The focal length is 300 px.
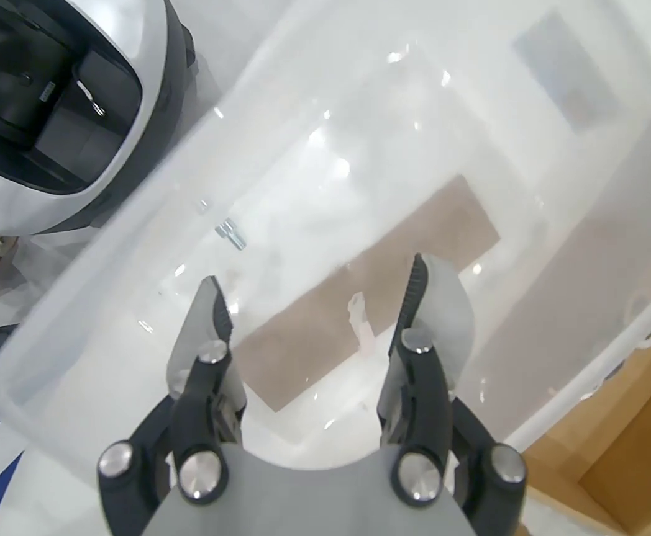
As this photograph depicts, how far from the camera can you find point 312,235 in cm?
20.3

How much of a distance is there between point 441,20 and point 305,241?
161 millimetres

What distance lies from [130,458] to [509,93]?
25.3 centimetres

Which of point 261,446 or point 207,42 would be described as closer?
point 261,446

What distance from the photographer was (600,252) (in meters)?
0.210

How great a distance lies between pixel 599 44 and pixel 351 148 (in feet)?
0.409

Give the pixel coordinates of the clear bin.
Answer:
[119, 227]

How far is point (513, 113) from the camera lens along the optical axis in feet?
0.642

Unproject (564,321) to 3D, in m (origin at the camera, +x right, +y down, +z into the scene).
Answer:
(0.163, 0.036, 0.203)

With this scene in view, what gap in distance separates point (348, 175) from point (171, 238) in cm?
12.4

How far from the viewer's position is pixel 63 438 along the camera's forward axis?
207 mm

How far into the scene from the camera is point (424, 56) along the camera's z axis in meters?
0.188

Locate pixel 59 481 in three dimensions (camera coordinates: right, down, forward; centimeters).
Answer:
(-22.1, 17.9, 21.5)

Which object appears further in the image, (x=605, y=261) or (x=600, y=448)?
(x=600, y=448)

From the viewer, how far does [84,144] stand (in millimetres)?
528

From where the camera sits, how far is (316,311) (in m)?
0.216

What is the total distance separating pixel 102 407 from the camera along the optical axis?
0.676 feet

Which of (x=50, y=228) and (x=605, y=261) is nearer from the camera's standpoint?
(x=605, y=261)
